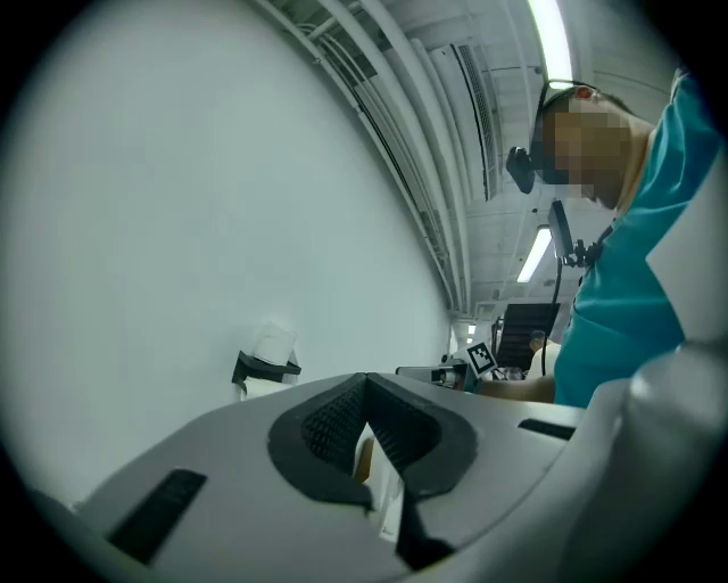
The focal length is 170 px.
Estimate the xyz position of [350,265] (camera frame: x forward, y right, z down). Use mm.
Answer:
(851, -65, -119)

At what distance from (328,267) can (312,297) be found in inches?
6.13

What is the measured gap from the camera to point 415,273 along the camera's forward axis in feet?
5.612

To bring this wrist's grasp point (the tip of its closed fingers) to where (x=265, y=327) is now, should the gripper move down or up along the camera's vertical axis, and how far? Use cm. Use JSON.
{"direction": "down", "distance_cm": 6.4}

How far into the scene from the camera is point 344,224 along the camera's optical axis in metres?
0.808

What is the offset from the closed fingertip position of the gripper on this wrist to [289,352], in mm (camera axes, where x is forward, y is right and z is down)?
(342, -220, 126)

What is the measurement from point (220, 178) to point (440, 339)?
347.7cm

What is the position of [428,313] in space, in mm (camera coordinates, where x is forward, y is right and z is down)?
(2138, 834, 312)

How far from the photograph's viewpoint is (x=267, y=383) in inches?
15.87

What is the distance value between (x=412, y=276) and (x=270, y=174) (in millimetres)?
1409

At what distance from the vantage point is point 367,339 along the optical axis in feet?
3.157

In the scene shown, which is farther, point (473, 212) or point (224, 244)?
point (473, 212)

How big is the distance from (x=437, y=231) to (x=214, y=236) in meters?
1.938

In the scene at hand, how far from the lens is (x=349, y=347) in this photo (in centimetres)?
82.6

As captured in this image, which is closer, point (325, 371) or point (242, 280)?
point (242, 280)

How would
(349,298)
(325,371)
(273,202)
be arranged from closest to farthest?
(273,202) < (325,371) < (349,298)

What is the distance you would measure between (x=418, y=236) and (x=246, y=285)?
179.0 centimetres

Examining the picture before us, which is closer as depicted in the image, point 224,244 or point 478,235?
point 224,244

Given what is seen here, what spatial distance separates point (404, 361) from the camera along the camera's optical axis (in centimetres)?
144.1

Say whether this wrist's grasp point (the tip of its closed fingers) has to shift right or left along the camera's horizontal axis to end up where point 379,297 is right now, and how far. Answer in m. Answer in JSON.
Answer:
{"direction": "right", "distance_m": 0.090}

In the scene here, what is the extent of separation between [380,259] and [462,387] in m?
0.910

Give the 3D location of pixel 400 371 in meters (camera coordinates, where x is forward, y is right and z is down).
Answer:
(0.326, 0.075, 0.167)

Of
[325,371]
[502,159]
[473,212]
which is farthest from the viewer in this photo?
[473,212]

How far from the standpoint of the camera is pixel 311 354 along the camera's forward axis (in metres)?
0.625

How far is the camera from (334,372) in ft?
2.374

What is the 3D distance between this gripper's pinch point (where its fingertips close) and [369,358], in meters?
0.928

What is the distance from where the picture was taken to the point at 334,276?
29.75 inches
